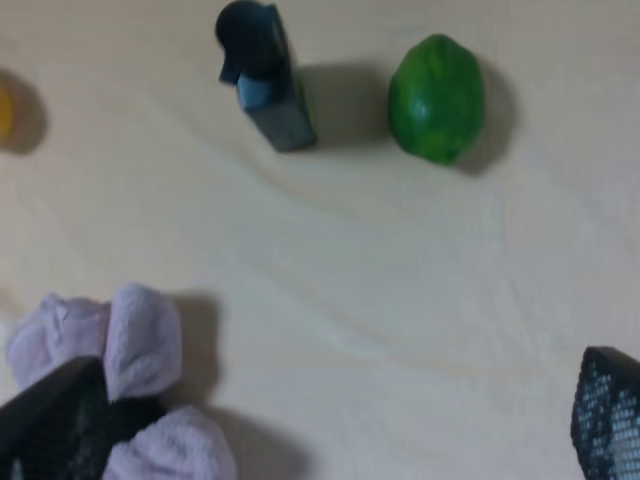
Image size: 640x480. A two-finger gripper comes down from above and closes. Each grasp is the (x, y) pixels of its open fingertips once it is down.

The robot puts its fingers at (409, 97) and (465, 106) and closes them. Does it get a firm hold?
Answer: No

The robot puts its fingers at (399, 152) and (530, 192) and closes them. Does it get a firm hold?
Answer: No

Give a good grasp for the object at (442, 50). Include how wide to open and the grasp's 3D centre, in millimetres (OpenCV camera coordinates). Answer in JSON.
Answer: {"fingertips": [[373, 93], [503, 111]], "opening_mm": 87, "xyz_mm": [80, -96, 409]}

